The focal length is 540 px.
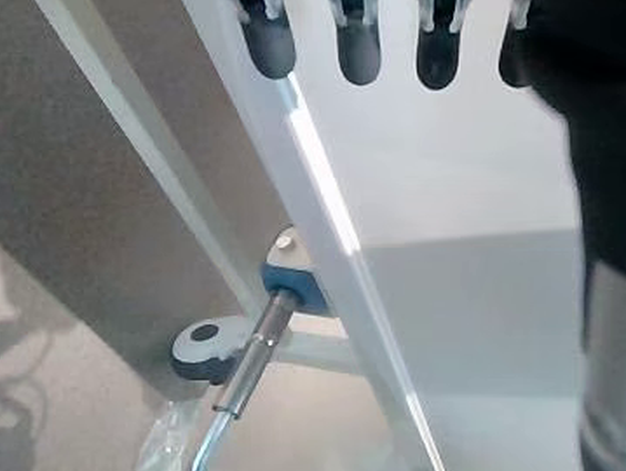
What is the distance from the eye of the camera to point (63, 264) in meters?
0.655

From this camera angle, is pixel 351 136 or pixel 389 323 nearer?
pixel 351 136

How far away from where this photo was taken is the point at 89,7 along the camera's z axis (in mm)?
484

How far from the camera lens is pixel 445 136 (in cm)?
19.7

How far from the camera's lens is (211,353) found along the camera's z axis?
0.721 meters

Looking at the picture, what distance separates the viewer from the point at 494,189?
203 mm

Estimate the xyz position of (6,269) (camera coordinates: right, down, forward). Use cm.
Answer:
(-29.9, 3.5, 61.1)

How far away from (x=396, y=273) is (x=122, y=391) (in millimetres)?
579

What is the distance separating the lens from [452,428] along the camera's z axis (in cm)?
35.1

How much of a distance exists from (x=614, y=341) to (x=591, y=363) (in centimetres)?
1.1

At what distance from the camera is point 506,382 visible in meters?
0.289

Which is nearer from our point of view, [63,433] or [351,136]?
[351,136]

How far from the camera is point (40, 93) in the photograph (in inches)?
24.10

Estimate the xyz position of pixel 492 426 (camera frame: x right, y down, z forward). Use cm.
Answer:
(11.4, 12.2, 33.0)

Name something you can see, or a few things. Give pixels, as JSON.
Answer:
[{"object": "white bed rail", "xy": [372, 321]}, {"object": "crank", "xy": [204, 463]}]

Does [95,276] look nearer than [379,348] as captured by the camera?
No

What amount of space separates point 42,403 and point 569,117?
0.712 meters

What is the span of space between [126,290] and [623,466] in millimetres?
692
